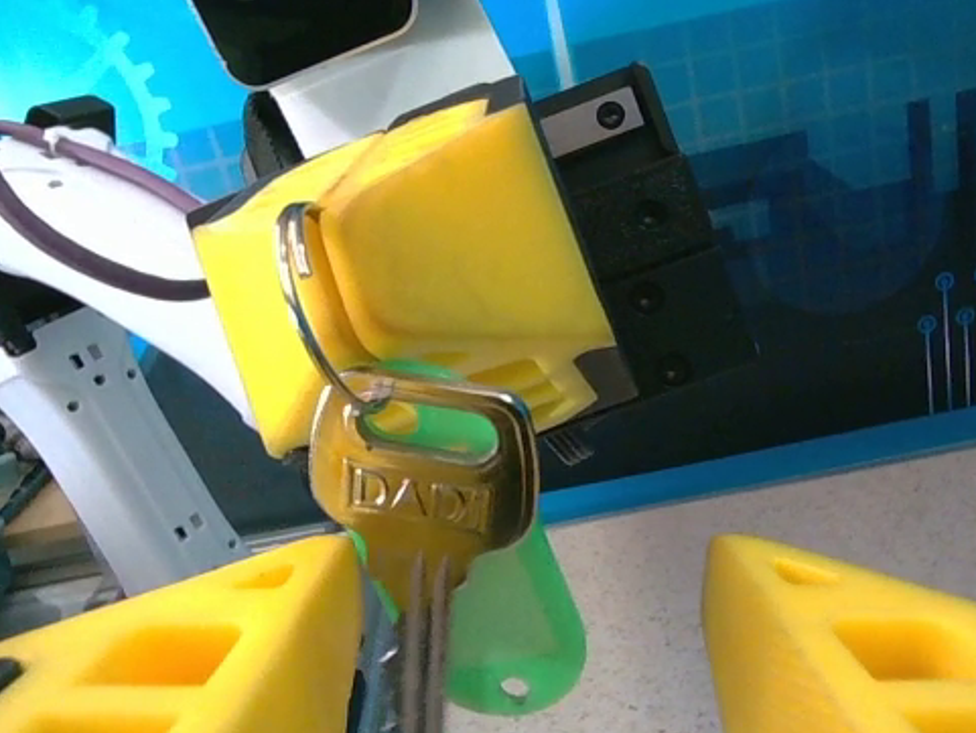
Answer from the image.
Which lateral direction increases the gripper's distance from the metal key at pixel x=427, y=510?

right

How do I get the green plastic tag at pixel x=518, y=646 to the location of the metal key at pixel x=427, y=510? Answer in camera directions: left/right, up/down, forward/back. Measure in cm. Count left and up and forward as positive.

0.9, 2.0, -1.2

